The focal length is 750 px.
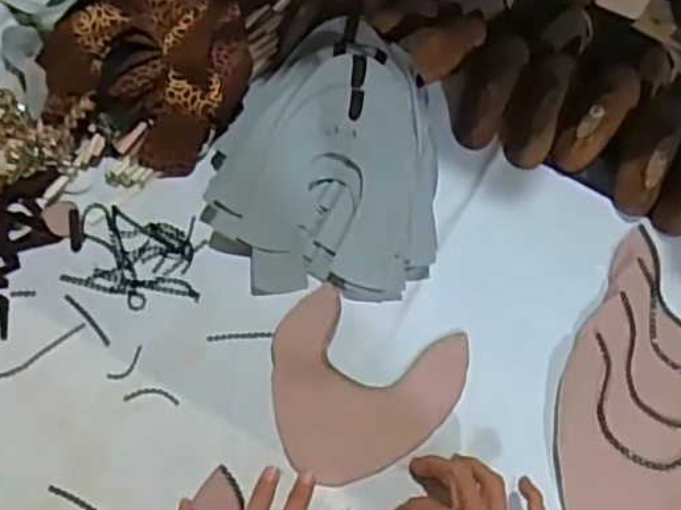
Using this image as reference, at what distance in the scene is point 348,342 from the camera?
2.132 feet

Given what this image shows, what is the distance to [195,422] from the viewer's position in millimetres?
620

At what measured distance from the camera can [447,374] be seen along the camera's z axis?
651 mm

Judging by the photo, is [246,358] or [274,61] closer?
[246,358]

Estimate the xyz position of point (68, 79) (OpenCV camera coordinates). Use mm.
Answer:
(-252, -162, 691)

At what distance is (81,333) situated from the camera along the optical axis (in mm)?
644

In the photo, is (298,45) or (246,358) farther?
(298,45)

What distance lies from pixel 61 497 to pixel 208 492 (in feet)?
0.38

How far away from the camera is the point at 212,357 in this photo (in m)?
0.64

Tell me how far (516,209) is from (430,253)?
0.335 feet

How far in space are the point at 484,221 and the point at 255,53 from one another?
0.28m

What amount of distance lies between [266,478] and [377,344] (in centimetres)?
15.2

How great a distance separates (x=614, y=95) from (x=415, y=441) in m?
0.38

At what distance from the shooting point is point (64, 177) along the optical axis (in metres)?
0.69

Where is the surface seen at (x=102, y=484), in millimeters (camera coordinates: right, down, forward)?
(-189, 183, 592)

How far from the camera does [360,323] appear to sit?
659 mm

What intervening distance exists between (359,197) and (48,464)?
340mm

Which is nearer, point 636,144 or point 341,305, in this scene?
point 341,305

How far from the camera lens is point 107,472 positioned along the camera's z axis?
59.6 centimetres

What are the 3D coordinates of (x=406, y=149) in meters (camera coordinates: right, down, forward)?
(0.058, -0.092, 0.660)

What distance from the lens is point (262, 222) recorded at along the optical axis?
26.68 inches
